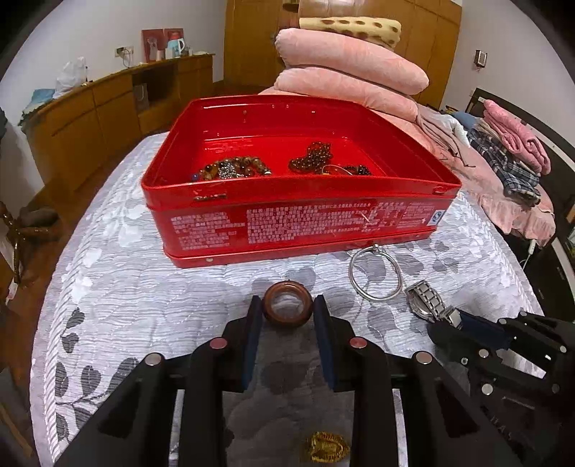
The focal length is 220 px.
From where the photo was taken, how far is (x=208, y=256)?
5.50 inches

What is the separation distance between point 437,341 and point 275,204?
0.143 metres

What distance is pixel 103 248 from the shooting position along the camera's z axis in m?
0.145

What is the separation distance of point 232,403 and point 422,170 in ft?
0.865

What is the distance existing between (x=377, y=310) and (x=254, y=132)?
28.4 cm

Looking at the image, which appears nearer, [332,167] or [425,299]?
[425,299]

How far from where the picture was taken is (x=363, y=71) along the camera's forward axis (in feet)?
2.087

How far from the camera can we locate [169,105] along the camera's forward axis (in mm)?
1469

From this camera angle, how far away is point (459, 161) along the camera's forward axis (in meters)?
0.622

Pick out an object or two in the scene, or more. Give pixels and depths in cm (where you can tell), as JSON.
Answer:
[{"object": "red tin", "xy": [302, 223], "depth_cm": 13.6}, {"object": "brown wooden ring", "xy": [288, 304]}, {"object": "silver hoop", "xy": [376, 275]}, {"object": "wooden cabinet", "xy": [108, 111]}]

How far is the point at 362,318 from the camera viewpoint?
13.5 centimetres

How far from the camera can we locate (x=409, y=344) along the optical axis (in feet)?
0.403

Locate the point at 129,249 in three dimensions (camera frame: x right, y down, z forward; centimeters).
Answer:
(-13.1, 0.4, 15.0)

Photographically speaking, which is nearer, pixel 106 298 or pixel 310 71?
pixel 106 298

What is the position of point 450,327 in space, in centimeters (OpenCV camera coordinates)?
(10.7, 5.5, 10.9)

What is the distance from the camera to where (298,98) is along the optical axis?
26.6 centimetres

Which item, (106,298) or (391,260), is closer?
(106,298)

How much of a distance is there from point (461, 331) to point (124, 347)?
215mm
